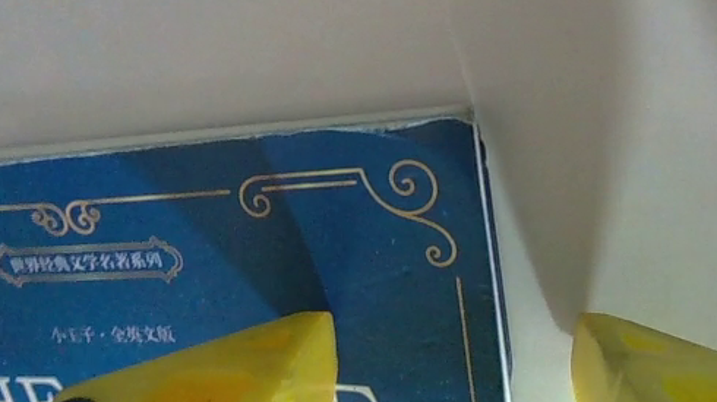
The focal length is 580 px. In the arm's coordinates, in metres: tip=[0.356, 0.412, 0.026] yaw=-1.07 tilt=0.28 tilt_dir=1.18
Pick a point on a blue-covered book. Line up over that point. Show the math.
Blue-covered book: at (136, 252)
Spot straight below the gripper: (455, 340)
Error right in the image ≈ -0.053 m
Error up in the image ≈ 0.014 m
Image right, in the arm's axes = (cos(yaw), sin(yaw)) = (cos(-1.07), sin(-1.07)) = (0.480, -0.877)
Image up, in the arm's axes = (-sin(yaw), cos(yaw)) = (0.877, 0.480)
Move = error right · image right + error up · image up = -0.053 · (0.480, -0.877) + 0.014 · (0.877, 0.480) = (-0.013, 0.053) m
Target = tip + move = (0.356, 0.412) + (-0.013, 0.053) = (0.343, 0.465) m
Length of the move = √((-0.013)² + 0.053²) = 0.055 m
Lined up before the move (within 0.02 m)? 0.055 ≥ 0.02, so no
